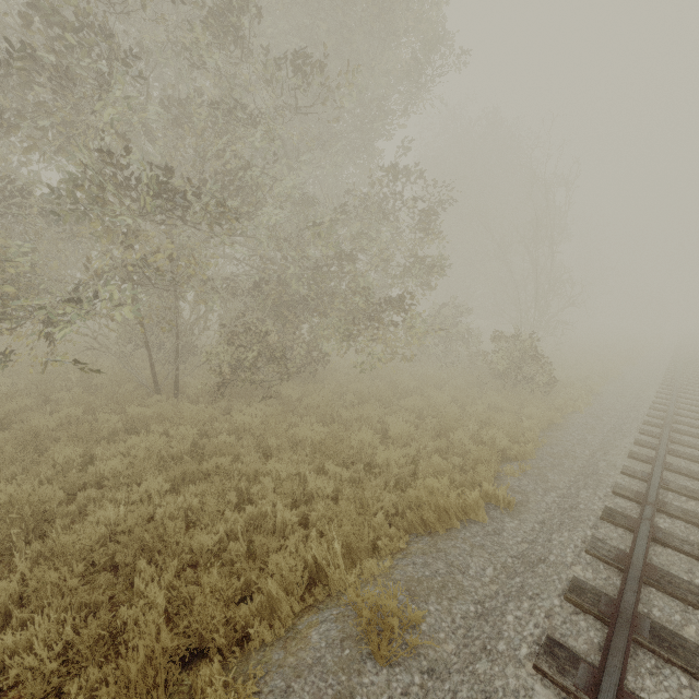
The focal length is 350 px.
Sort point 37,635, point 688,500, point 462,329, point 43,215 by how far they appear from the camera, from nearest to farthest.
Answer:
point 37,635
point 688,500
point 43,215
point 462,329

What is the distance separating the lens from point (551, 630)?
10.8ft

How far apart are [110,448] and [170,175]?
5113 mm

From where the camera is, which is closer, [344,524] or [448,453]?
[344,524]

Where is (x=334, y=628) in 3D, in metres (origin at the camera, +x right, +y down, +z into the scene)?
(-0.14, 2.69, 3.37)

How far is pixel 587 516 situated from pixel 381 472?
127 inches

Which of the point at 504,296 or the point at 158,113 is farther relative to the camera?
the point at 504,296

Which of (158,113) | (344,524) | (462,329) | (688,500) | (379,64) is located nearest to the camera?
(344,524)

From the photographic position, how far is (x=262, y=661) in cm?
320

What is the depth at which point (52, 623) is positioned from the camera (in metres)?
3.32

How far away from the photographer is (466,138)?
26.3 meters

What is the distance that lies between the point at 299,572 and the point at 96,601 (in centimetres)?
220

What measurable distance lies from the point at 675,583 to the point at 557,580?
135 centimetres

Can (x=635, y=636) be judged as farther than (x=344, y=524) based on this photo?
No

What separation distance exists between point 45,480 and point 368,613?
5622mm

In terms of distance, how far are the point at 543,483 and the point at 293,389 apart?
7.09m

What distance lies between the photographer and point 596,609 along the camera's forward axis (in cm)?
350

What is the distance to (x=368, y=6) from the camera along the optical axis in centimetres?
951

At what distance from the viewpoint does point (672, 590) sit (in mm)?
3828

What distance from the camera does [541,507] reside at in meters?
5.48

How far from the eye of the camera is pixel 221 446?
257 inches

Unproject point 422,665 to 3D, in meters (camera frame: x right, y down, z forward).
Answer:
(0.63, 2.75, 3.04)
